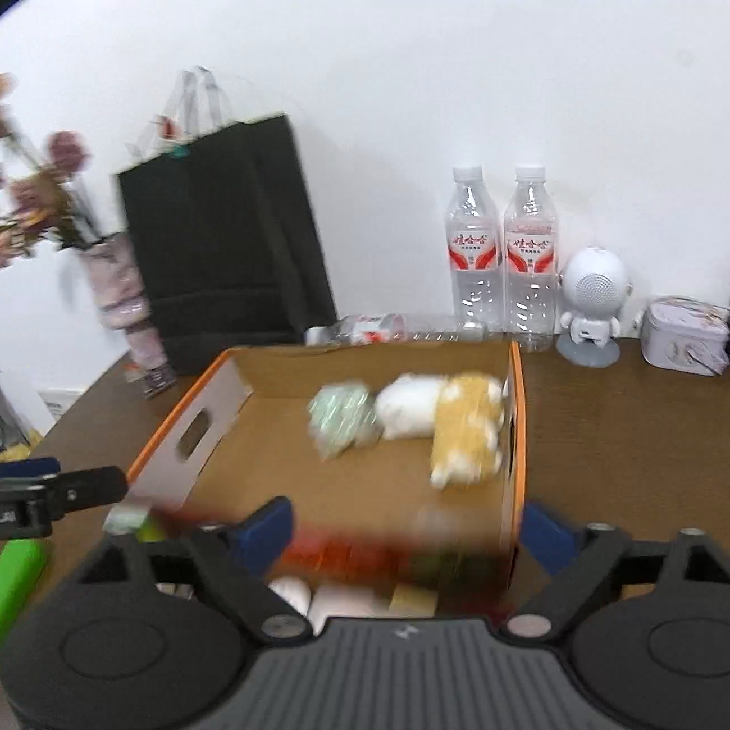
Switching this landscape shot to portrait by rotating it 90 degrees to the left, is the plush toy above or below the pale green packet at (343, 419)? Above
Which direction, left or right as seen in the image, should the plush toy be nudged to get it farther from the pale green packet at (343, 419)? Right
